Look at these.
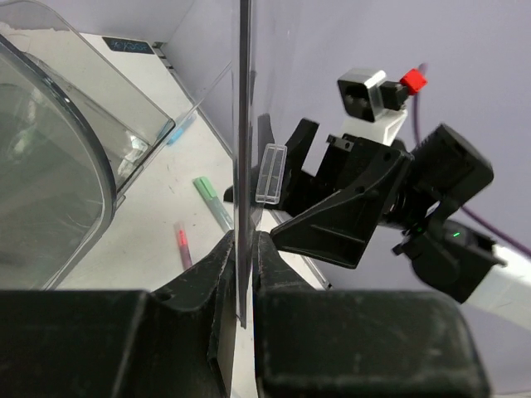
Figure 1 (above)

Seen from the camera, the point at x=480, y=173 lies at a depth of 9.7 inches.
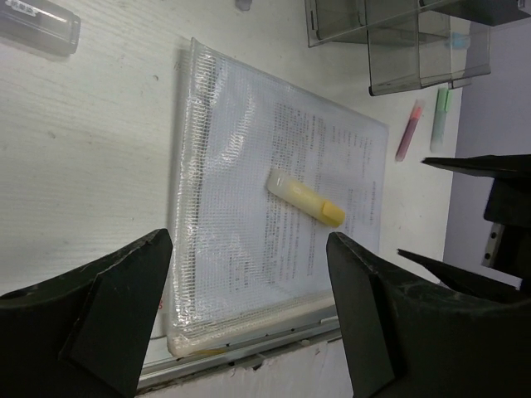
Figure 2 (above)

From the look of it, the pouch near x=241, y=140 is 11.1 inches from the camera.
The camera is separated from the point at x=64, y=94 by 7.5 inches.
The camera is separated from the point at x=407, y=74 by 11.2 inches.
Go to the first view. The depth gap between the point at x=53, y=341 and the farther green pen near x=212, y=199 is 21.1 inches.
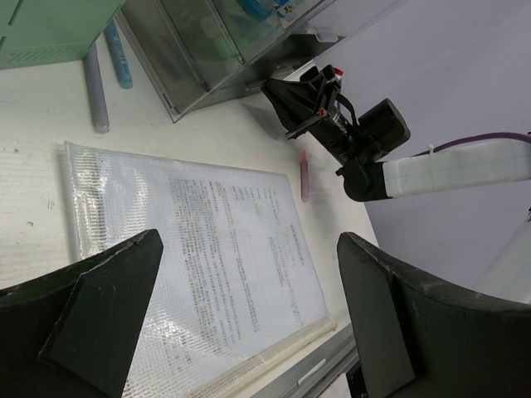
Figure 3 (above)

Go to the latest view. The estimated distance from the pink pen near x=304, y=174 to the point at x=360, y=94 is 15.5 inches.
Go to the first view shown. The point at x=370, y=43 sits 21.9 inches from the camera.
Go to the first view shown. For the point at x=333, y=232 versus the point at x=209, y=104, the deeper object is the point at x=209, y=104.
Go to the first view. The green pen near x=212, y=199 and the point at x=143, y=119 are 9.2 inches apart.
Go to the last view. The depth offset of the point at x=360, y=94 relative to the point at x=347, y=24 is 14.7 inches.
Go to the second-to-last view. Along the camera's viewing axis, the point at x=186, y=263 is 10.0 inches out.
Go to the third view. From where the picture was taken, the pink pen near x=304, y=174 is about 22.0 inches away.
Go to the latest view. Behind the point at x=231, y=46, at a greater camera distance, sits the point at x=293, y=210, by 7.6 inches.
